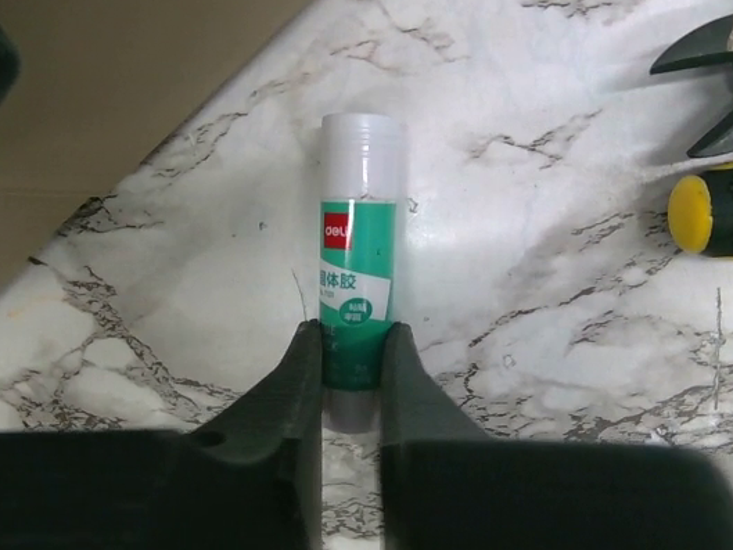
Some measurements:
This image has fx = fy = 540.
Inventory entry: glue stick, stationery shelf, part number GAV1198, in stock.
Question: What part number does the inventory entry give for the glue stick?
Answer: GAV1198

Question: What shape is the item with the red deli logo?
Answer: A cylinder

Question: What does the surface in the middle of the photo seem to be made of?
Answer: White marble or a marble-look material

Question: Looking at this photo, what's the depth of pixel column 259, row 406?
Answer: 90 mm

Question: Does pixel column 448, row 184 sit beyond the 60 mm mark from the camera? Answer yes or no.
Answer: yes

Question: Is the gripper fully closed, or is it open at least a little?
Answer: The gripper is partly open, with a gap between its two fingers.

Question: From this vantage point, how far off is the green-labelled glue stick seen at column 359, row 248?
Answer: 133 mm

